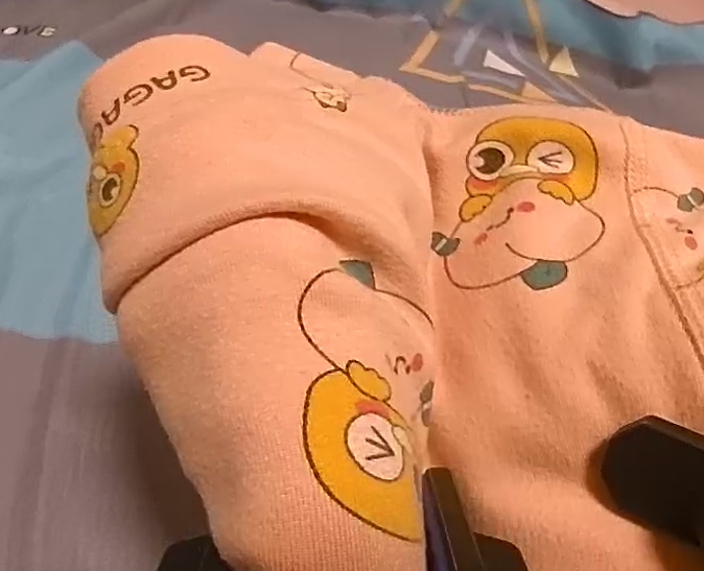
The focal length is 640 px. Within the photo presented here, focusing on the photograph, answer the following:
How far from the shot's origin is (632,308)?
11.5 cm

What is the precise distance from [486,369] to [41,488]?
17.0cm

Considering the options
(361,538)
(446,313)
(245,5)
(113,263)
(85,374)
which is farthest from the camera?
(245,5)

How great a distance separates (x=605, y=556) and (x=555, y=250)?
0.201ft

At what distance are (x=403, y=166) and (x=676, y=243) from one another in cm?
5.9

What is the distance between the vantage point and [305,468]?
0.268 ft

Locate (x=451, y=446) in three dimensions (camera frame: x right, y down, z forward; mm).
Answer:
(19, 30, 116)

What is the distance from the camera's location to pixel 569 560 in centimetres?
9.9

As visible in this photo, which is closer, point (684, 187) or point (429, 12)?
point (684, 187)

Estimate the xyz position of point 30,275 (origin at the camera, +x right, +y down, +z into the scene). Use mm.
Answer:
(-148, -6, 272)

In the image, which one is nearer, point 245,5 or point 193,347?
point 193,347

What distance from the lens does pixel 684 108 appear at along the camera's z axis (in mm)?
605

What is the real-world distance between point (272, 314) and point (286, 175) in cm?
2.6

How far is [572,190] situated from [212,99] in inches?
3.05

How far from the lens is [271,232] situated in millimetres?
98

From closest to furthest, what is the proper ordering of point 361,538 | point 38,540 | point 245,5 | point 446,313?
point 361,538, point 446,313, point 38,540, point 245,5

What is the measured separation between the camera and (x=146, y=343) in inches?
3.80

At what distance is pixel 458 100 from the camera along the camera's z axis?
0.483m

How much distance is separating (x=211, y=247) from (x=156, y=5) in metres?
0.436

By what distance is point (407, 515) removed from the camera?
0.087m

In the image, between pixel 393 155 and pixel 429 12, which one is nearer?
pixel 393 155

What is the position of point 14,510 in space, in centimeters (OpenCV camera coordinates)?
(-12.0, 7.8, 19.5)

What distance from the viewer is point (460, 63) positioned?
0.539m
